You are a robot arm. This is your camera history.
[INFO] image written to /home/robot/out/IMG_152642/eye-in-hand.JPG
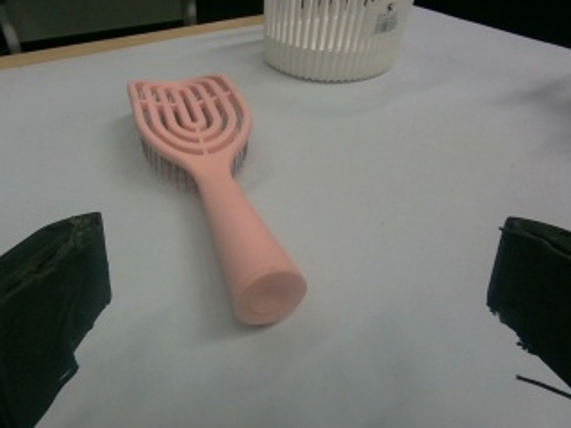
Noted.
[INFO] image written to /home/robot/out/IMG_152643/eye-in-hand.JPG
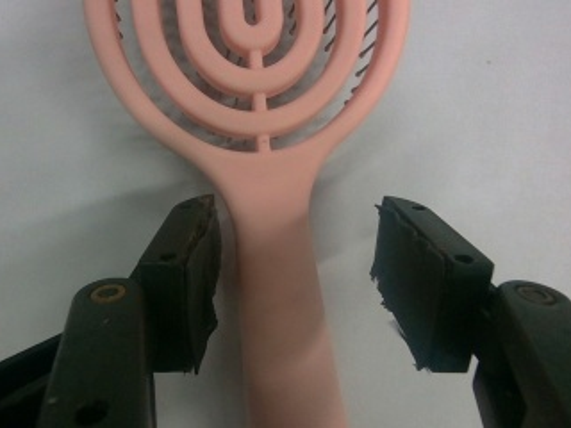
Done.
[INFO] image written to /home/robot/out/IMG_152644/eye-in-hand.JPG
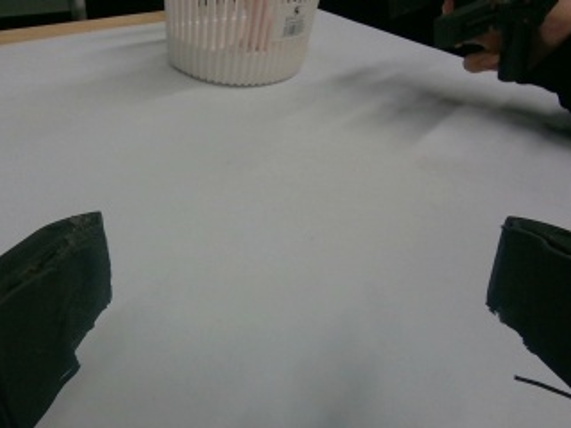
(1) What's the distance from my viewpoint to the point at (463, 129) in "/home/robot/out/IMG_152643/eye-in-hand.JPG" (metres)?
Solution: around 0.13 meters
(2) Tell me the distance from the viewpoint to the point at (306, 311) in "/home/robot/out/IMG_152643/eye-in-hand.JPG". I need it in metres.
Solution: around 0.10 meters
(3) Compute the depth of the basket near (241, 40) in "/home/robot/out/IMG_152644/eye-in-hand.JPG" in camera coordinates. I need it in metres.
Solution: around 0.33 meters
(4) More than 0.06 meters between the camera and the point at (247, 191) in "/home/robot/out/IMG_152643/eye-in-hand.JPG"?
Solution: yes
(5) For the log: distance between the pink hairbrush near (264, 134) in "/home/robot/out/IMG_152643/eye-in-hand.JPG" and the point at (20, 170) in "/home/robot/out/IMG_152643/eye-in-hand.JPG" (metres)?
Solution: around 0.08 meters
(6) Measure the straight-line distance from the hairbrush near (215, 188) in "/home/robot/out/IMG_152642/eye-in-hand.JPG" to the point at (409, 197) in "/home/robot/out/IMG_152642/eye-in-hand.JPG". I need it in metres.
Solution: around 0.13 meters
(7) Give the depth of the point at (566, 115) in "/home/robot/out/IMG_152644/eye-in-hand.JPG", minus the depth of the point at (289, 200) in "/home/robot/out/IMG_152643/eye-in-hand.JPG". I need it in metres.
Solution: 0.37 meters
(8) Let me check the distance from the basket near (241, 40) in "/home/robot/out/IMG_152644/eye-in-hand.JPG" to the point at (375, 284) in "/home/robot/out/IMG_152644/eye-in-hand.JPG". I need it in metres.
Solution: around 0.24 meters
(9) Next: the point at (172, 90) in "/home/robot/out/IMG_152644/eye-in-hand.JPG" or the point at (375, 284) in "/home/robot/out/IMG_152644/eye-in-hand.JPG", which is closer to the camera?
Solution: the point at (375, 284) in "/home/robot/out/IMG_152644/eye-in-hand.JPG"
